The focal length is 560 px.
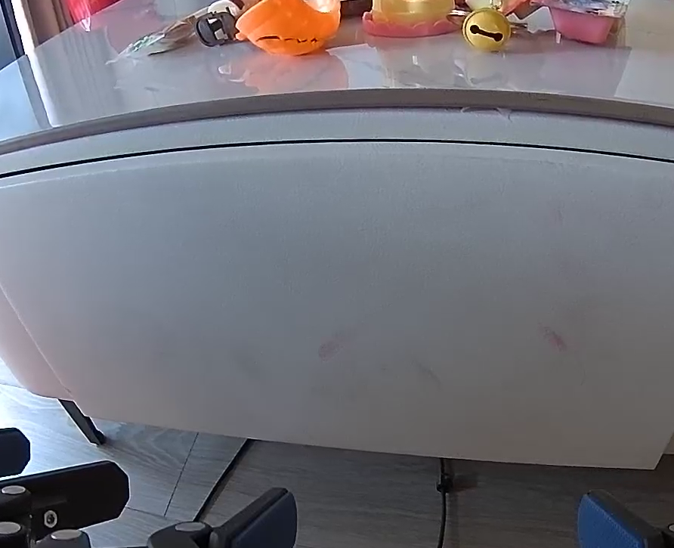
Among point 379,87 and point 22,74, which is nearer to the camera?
point 379,87

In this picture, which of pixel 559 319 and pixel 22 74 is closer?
pixel 559 319

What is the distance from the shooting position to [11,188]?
1.025 ft

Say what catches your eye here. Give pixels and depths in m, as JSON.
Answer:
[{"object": "orange shell", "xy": [285, 24], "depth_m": 0.261}, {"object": "grey tabletop", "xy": [656, 65], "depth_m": 0.229}, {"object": "yellow bell", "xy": [486, 30], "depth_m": 0.240}]

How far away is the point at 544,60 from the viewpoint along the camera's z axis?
0.24 metres

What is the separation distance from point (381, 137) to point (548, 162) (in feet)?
0.23

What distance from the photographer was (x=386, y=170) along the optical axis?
0.25m

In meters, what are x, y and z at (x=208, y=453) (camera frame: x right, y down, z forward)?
(-0.144, 0.188, 0.582)

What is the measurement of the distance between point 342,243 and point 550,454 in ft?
0.70

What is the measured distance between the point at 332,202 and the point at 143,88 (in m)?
0.14

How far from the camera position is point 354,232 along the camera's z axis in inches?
10.81

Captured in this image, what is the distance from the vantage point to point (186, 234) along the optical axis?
1.004 feet

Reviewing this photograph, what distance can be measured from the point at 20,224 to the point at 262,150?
19.3 cm

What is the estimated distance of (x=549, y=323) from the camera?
282 mm

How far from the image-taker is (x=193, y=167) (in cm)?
27.3

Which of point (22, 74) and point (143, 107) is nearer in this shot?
point (143, 107)

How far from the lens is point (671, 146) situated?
0.20 m

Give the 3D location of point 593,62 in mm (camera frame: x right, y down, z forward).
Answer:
(114, -104, 232)
